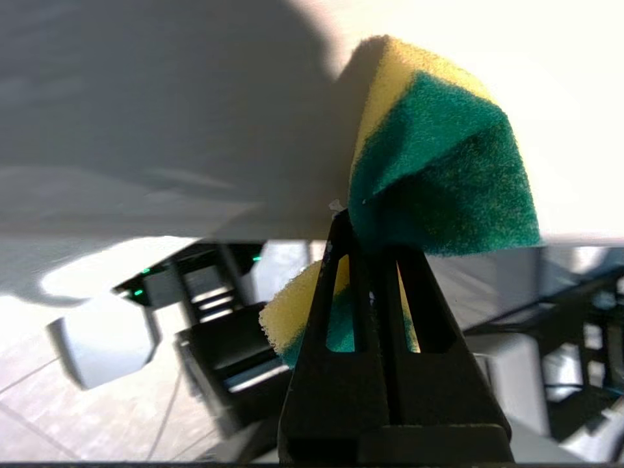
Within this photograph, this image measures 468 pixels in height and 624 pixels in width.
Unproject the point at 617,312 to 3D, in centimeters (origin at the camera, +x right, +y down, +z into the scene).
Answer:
(30.5, 7.8, 40.3)

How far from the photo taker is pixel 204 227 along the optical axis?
21.0cm

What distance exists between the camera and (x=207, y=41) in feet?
0.585

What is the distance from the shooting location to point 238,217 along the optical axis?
210 mm

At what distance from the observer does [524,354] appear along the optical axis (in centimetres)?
34.1

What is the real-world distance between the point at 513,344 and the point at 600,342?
0.476 ft

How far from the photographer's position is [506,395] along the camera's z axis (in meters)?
0.340

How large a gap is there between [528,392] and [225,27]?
358 mm

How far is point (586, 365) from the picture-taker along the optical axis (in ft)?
1.307

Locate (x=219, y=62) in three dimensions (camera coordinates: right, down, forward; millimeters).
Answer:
(-39, -73, 182)

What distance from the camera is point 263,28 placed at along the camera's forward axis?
18.6 centimetres

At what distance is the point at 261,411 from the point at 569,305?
297mm

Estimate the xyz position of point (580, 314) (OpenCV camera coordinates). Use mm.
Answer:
(255, 76, 384)

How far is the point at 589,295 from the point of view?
1.289ft

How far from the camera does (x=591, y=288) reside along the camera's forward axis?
0.401 metres
